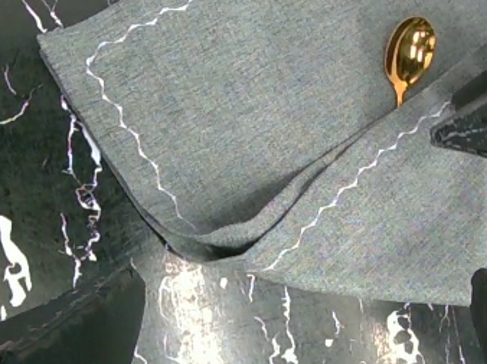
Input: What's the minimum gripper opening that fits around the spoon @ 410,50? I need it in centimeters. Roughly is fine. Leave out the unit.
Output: 3
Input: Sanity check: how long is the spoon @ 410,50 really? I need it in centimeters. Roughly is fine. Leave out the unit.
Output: 5
